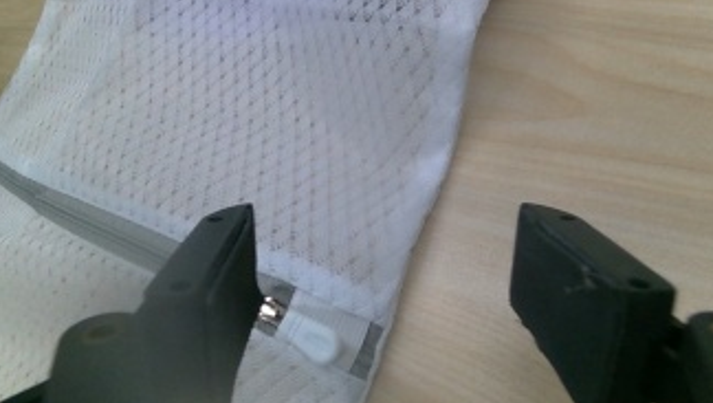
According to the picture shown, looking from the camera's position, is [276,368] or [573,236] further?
[276,368]

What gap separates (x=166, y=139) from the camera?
216 millimetres

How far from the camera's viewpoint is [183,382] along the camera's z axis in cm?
7.0

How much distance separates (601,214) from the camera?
0.478 ft

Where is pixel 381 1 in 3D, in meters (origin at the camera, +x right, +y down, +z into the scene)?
(0.009, -0.075, 0.179)

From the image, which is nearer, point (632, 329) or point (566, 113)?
point (632, 329)

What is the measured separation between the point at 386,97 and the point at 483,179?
46 millimetres

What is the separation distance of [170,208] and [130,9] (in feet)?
0.431

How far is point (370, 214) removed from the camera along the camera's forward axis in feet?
0.554

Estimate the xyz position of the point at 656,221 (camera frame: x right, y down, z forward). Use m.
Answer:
(0.087, 0.006, 0.140)

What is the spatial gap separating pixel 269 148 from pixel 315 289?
0.062 m

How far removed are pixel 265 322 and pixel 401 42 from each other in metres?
0.112

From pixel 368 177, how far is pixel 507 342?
0.071 metres

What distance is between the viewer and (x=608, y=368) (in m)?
0.072

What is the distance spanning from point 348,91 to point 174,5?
11.9 centimetres

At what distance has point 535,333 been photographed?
94 millimetres

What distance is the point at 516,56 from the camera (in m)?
0.178

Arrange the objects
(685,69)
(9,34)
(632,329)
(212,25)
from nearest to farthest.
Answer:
(632,329) → (685,69) → (212,25) → (9,34)

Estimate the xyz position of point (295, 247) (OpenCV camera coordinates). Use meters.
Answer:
(-0.022, 0.017, 0.173)

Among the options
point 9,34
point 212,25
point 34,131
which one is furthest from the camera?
point 9,34

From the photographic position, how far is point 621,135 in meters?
0.153

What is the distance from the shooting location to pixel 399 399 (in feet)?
0.480

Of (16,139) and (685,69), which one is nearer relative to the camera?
(685,69)
